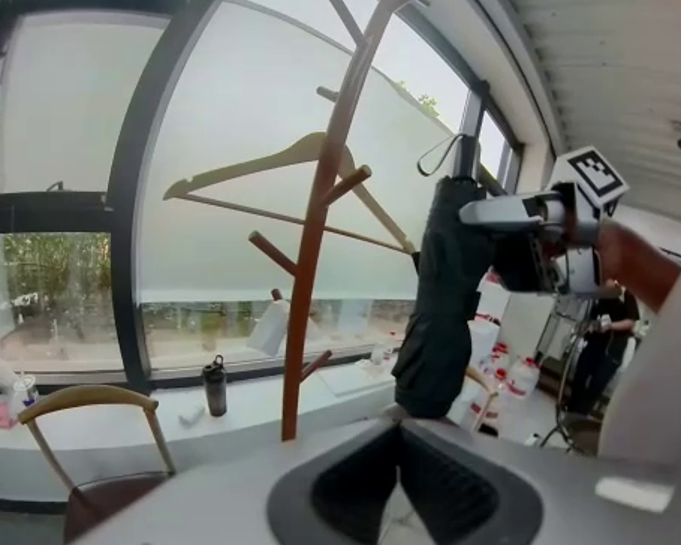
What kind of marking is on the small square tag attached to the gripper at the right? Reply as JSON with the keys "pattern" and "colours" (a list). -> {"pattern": "blocky square code marker", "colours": ["black", "white"]}
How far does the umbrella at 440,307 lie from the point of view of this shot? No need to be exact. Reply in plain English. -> Somewhere near 8 in.
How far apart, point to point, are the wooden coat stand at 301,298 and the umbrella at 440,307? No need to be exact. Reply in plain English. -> Around 9 in.
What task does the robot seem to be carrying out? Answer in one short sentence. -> The robot seems to be handling a folded black umbrella beside a coat stand.
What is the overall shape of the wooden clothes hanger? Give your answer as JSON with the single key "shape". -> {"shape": "triangular"}
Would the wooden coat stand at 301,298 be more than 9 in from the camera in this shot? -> Yes
